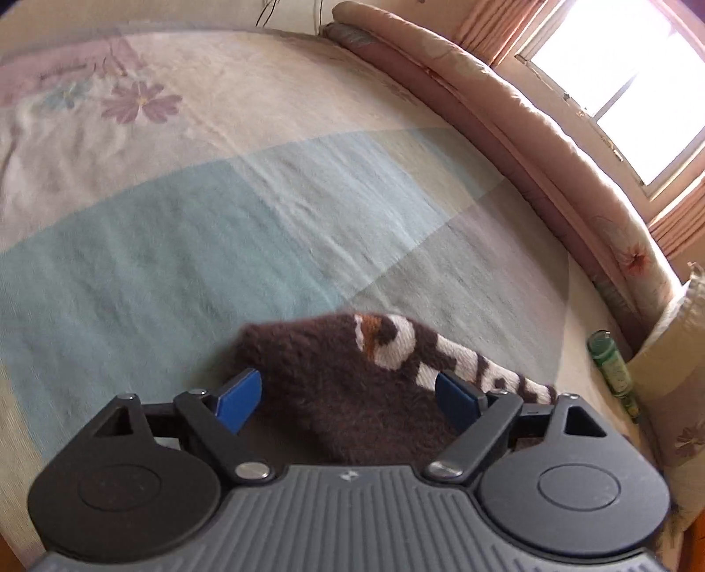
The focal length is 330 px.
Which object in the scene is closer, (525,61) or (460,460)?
(460,460)

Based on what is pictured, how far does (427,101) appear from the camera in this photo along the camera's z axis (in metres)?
0.744

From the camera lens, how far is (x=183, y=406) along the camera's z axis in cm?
8.9

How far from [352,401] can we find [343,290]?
3.81 inches

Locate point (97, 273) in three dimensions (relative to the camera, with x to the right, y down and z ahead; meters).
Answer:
(-0.172, -0.014, 0.174)

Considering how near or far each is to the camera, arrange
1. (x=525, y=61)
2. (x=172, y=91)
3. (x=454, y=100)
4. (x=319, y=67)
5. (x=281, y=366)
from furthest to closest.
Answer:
(x=525, y=61) > (x=454, y=100) > (x=319, y=67) > (x=172, y=91) > (x=281, y=366)

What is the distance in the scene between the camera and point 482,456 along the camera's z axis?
70 mm

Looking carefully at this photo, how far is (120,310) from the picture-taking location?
172 mm

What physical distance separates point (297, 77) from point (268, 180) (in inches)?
12.95

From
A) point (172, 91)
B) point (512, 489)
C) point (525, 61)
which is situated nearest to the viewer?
point (512, 489)

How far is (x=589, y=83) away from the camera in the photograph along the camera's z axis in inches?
60.50

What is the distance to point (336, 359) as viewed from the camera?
0.216m

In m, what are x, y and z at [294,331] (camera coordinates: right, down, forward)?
(-0.037, 0.025, 0.213)

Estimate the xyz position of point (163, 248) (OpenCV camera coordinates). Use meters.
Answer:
(-0.137, -0.034, 0.210)

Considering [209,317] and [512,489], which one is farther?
[209,317]

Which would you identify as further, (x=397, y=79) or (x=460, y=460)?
(x=397, y=79)

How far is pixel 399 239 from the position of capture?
0.346m

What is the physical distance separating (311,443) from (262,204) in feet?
0.666

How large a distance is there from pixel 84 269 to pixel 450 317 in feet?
1.056

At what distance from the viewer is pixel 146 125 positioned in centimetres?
26.3

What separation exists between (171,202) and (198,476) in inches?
9.33

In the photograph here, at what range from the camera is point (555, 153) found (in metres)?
0.621

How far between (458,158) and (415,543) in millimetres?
683
